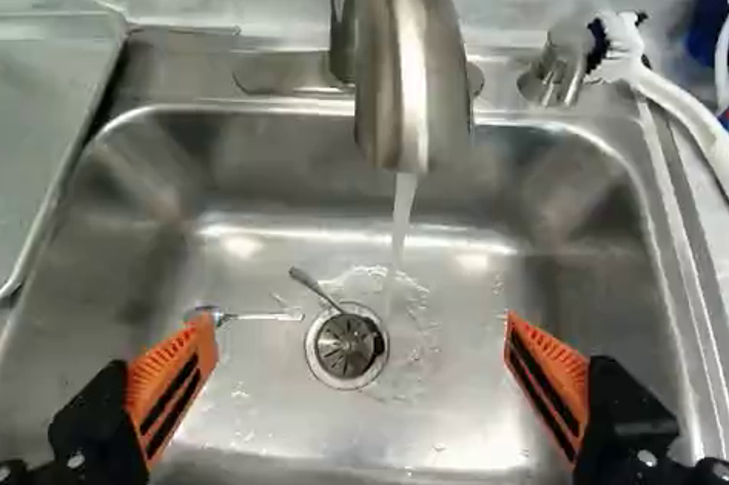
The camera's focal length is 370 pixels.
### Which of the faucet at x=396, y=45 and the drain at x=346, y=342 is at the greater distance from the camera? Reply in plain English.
The drain, by depth.

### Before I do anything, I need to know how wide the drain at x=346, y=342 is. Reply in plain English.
That'd be about 10.7 centimetres.

